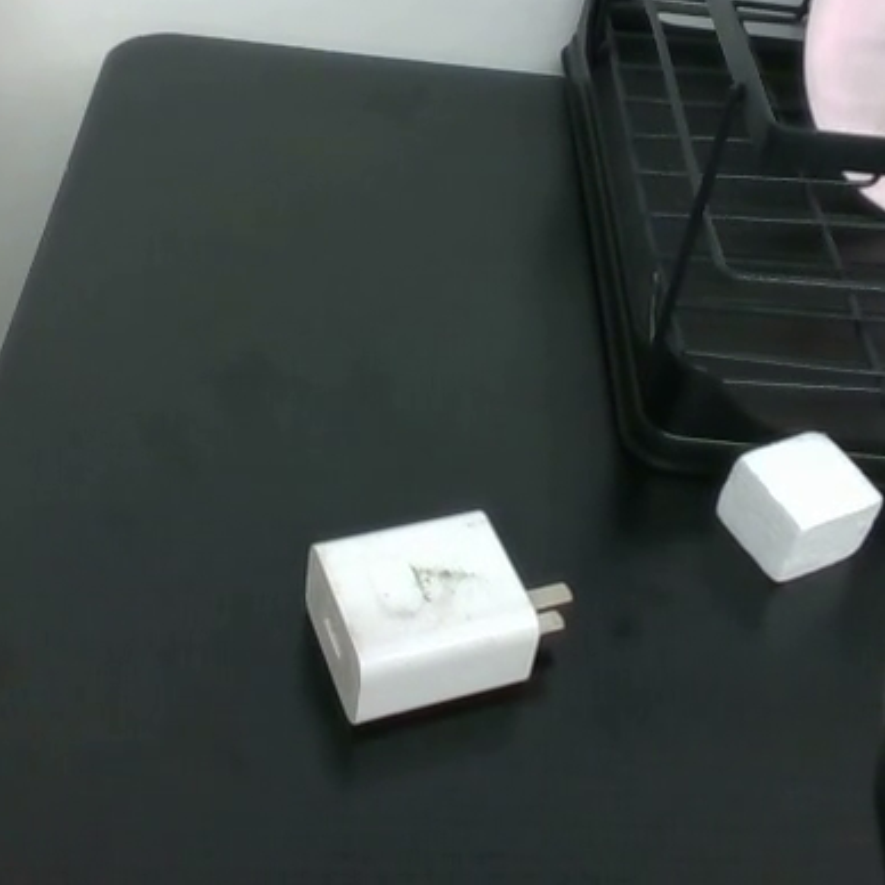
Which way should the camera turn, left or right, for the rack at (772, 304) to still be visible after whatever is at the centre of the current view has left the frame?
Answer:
right
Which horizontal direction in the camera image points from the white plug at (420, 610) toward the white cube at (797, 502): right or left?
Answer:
right
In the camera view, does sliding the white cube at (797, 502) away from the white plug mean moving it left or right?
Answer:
right
